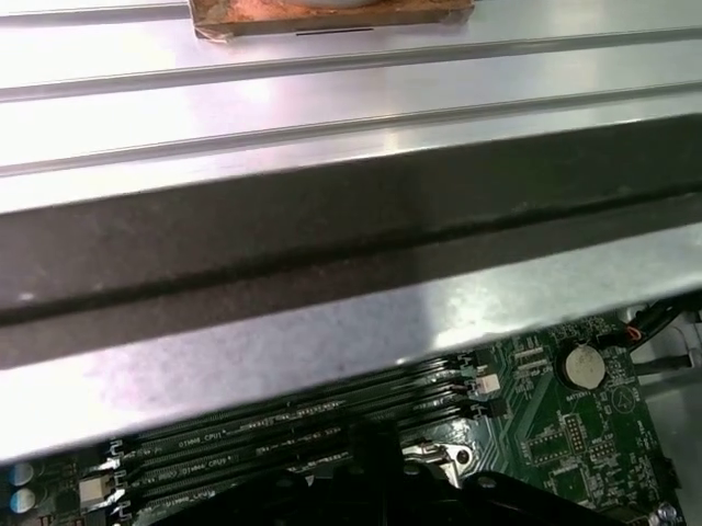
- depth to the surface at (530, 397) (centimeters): 19.7
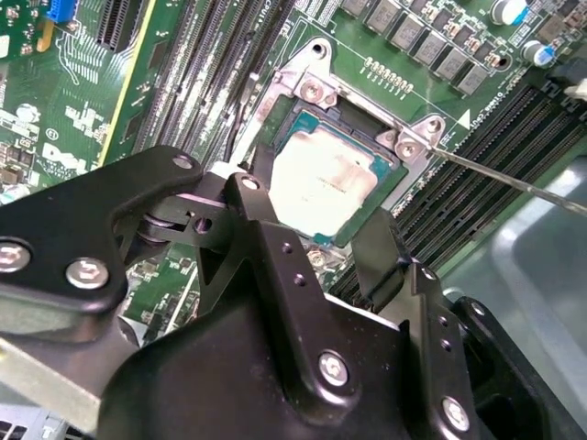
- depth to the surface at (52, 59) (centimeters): 14.2
